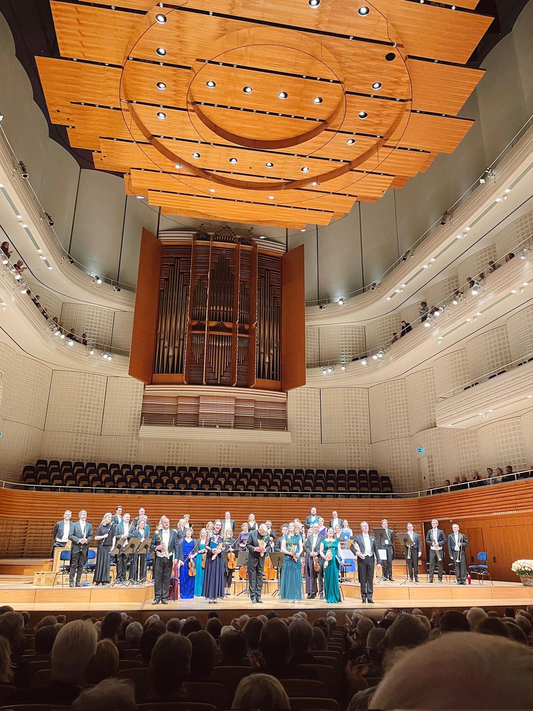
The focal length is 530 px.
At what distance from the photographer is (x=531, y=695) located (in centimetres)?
70

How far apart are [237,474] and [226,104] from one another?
12332mm

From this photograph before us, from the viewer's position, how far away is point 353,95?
39.1ft

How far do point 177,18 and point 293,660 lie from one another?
36.7 ft

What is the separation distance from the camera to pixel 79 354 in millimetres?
18531

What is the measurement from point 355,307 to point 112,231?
33.2 ft

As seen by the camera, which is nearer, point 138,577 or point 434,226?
point 138,577

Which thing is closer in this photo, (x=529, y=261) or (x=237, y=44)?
(x=237, y=44)

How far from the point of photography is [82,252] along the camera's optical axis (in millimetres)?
19828

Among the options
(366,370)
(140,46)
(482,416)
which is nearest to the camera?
(140,46)

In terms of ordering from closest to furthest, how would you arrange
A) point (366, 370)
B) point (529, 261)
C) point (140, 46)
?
point (140, 46)
point (529, 261)
point (366, 370)

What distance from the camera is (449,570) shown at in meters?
15.6

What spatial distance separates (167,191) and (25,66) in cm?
618

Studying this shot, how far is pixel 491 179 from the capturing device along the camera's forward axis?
46.8 ft

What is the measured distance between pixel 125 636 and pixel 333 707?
293 cm

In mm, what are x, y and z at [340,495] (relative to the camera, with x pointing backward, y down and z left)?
(-19109, 5083, -2697)

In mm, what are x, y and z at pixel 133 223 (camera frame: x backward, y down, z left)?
(-21703, -5456, 5480)

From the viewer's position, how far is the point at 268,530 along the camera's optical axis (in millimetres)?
11047

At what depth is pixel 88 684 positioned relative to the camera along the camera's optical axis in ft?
8.21

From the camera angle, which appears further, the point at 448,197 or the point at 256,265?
the point at 256,265

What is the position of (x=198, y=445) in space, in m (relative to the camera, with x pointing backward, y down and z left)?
(-20.61, 3.53, 2.68)

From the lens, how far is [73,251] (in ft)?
64.1

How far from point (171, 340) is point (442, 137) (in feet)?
38.8
